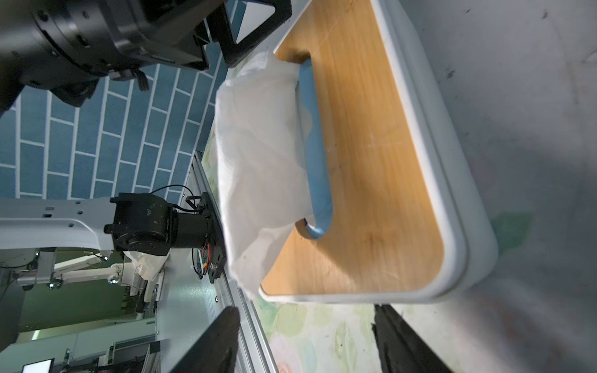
[request] Please report the left/right offset of the lid near <372, 161> from the gripper.
[reply] 1.2 inches right
[request] how far away is the tissue paper near <258, 161> from the camera in this shot
[reply] about 4.2 inches
[request] What's the distance to the lid near <372, 161> from the camera position?
[reply] about 3.6 inches
[request] left/right + up/down from the gripper's centerline to the tissue paper near <258, 161>
[reply] 0.9 inches left, 2.1 inches up
